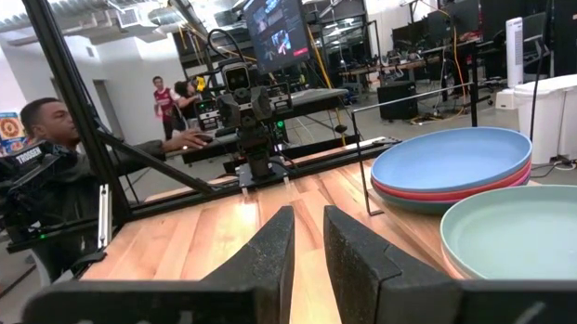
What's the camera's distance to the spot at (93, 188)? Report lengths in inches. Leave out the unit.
32.0
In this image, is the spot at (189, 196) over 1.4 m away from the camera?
No.
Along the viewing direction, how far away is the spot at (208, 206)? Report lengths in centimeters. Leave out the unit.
71.0
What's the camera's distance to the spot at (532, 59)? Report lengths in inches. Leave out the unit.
141.5
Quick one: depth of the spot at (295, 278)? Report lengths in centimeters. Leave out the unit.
39.6
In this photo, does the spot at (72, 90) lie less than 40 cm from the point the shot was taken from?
No.
